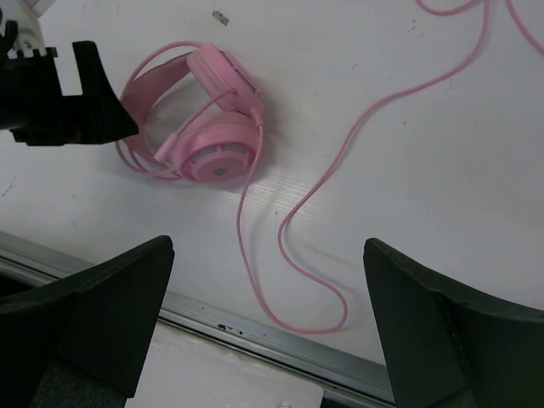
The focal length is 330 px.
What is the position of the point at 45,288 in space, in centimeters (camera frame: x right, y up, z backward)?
(-6.2, -2.3, -8.7)

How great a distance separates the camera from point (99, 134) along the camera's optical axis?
0.35 meters

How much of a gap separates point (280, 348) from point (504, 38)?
1.494 ft

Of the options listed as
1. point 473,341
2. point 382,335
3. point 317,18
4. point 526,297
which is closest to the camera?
point 473,341

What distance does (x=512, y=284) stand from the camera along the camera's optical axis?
360 millimetres

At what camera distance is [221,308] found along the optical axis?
42.8 centimetres

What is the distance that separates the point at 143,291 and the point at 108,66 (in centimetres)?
50.0

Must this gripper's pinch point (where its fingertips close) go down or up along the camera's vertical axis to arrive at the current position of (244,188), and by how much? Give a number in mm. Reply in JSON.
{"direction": "up", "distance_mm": 36}

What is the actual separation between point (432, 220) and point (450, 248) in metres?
0.04

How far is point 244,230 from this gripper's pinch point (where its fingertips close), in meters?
0.28

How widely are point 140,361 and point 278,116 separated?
363 mm

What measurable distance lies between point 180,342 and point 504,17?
1.840 ft

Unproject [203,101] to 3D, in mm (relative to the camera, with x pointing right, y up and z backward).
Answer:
(-105, 139, -462)

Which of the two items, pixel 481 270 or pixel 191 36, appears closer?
pixel 481 270

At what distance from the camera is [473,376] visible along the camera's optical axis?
6.6 centimetres

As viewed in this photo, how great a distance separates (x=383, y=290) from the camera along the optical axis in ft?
0.40

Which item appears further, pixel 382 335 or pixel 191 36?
pixel 191 36

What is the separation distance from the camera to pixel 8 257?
20.37 inches

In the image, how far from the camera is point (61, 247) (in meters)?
0.49

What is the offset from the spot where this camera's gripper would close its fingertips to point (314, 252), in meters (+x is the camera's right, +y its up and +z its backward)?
(0.049, -0.043, -0.260)

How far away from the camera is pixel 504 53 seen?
0.38 meters

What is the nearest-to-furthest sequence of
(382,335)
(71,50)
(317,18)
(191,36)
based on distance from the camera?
(382,335)
(317,18)
(191,36)
(71,50)

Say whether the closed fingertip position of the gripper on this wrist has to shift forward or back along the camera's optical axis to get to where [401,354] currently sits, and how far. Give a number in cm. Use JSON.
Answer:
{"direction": "back", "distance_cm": 4.6}

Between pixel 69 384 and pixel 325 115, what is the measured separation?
39.2cm

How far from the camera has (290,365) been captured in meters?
0.40

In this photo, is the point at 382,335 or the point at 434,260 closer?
the point at 382,335

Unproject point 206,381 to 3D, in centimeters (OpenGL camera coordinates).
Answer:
(-9.1, -22.5, -41.5)
